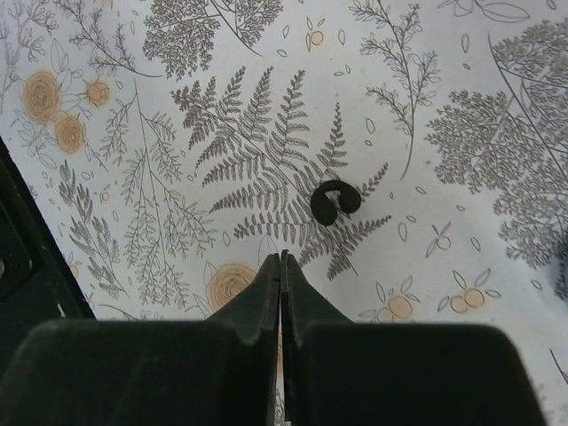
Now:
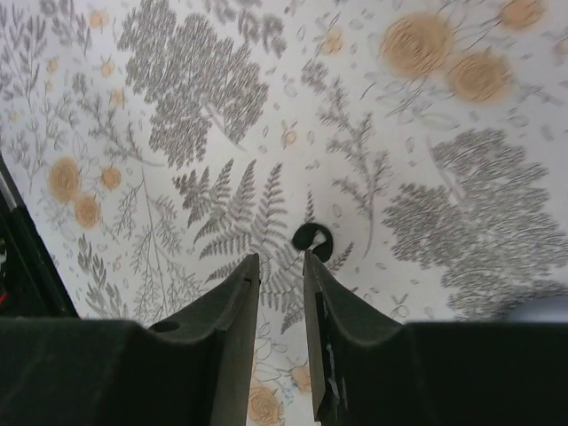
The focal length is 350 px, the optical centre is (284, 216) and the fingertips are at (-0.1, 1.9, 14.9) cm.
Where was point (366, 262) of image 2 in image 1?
[403, 185]
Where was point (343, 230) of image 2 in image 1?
[377, 148]
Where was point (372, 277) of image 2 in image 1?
[409, 203]
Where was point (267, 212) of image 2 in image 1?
[285, 129]
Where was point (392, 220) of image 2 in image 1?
[438, 135]
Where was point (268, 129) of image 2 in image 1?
[289, 28]
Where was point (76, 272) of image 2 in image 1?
[58, 204]
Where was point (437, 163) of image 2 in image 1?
[499, 65]
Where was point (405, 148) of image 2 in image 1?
[459, 47]
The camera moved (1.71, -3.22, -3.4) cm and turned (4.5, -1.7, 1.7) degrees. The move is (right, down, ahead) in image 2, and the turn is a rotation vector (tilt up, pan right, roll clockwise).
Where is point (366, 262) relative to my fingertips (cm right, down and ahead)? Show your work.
In image 1: (403, 185)
Lens distortion: small
With the camera's turn undone = (403, 185) rotated by (-4.5, 1.7, -1.7) degrees = (414, 209)
Parallax in y = 209 − 262 = -53 px
Pixels from centre = 209 − 216 = -7 px
Depth = (focal length × move down − pixels from centre × move ahead) ÷ parallax = (350 × (-3.22) − (-7) × (-3.4)) ÷ (-53) = (-1127 − 23.8) ÷ (-53) = -1150.8 ÷ (-53) = 21.7 cm
Right of the camera = (x − centre x) × depth ÷ focal length = (366 − 284) × 21.7 ÷ 350 = 5.1 cm
Down from the camera = (y − centre y) × depth ÷ focal length = (262 − 216) × 21.7 ÷ 350 = 2.9 cm
Offset = (right, down, depth) − fingertips = (5.1, 2.9, 21.7) − (-0.1, 1.9, 14.9) = (5.2, 1.0, 6.8) cm
Is that point where the fingertips would close? no
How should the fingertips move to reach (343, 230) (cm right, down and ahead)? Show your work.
In image 1: (377, 148)
Lens distortion: small
With the camera's turn undone = (377, 148) rotated by (-4.5, 1.7, -1.7) degrees = (385, 173)
Parallax in y = 173 − 230 = -57 px
Pixels from centre = 173 − 216 = -43 px
Depth = (focal length × move down − pixels from centre × move ahead) ÷ parallax = (350 × (-3.22) − (-43) × (-3.4)) ÷ (-57) = (-1127 − 146.2) ÷ (-57) = -1273.2 ÷ (-57) = 22.3 cm
Right of the camera = (x − centre x) × depth ÷ focal length = (343 − 284) × 22.3 ÷ 350 = 3.8 cm
Down from the camera = (y − centre y) × depth ÷ focal length = (230 − 216) × 22.3 ÷ 350 = 0.9 cm
Offset = (right, down, depth) − fingertips = (3.8, 0.9, 22.3) − (-0.1, 1.9, 14.9) = (3.9, -1.0, 7.4) cm
Is that point where the fingertips would close? no
